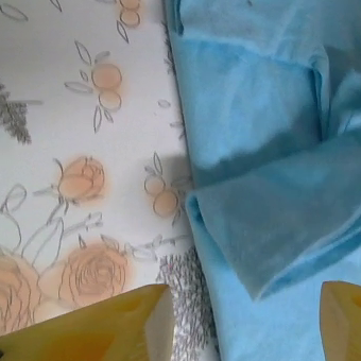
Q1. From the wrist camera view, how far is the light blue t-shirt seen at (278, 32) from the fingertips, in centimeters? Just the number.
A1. 15.8

